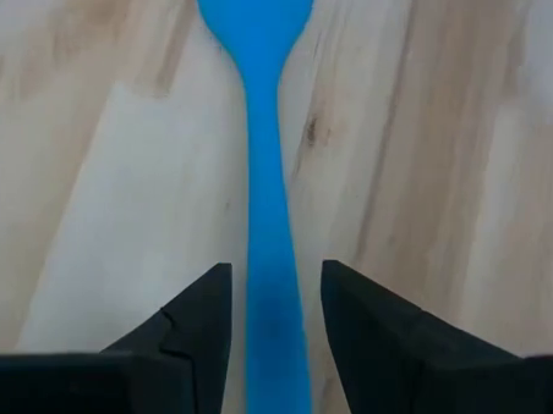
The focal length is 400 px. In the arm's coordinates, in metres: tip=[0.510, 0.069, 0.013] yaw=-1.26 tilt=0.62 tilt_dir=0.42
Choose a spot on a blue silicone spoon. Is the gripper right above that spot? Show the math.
Blue silicone spoon: pixel (256, 17)
Going straight down, the gripper lands at: (279, 284)
Error right in the image ≈ -0.006 m
Error up in the image ≈ 0.092 m
Image right, in the arm's axes = (cos(yaw), sin(yaw)) = (cos(-1.26), sin(-1.26)) = (0.306, -0.952)
Image up, in the arm's axes = (-sin(yaw), cos(yaw)) = (0.952, 0.306)
Move = error right × image right + error up × image up = -0.006 × (0.306, -0.952) + 0.092 × (0.952, 0.306) = (0.086, 0.034) m
New position = tip + move = (0.510, 0.069) + (0.086, 0.034) = (0.596, 0.103) m
Distance to move = √(0.086² + 0.034²) = 0.092 m
Lined up (within 0.02 m)? 0.092 ≥ 0.02, so no
